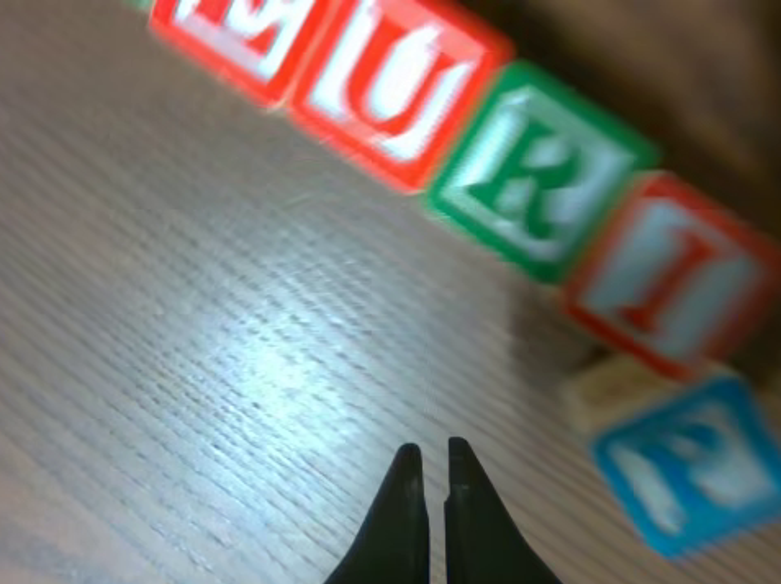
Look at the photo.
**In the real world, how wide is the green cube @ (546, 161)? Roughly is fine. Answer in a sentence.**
My estimate is 29 mm.

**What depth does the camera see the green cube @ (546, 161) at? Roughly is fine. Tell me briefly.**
Estimated at 92 mm.

